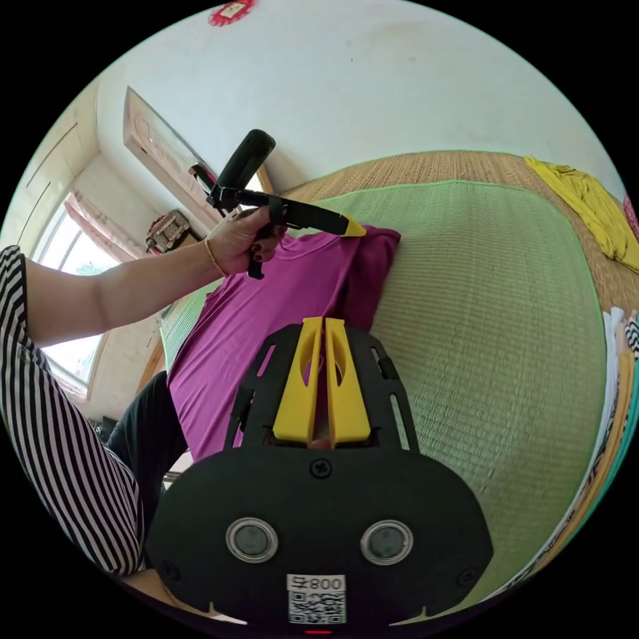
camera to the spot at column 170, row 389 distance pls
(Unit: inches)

Looking through the camera, the spot at column 170, row 389 is about 15.9 inches away.

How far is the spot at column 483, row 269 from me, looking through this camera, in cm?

The distance between the lens and the spot at column 483, row 269 is 18.1 centimeters.

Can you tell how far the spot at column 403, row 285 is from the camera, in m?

The spot at column 403, row 285 is at a depth of 0.235 meters.

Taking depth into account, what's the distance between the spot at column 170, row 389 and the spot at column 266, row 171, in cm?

A string stretched from the spot at column 170, row 389 to the spot at column 266, row 171 would measure 111.8 centimeters.

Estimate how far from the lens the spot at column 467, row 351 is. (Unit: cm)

The distance between the lens and the spot at column 467, row 351 is 15.7 centimeters.

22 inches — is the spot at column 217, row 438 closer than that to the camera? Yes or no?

yes

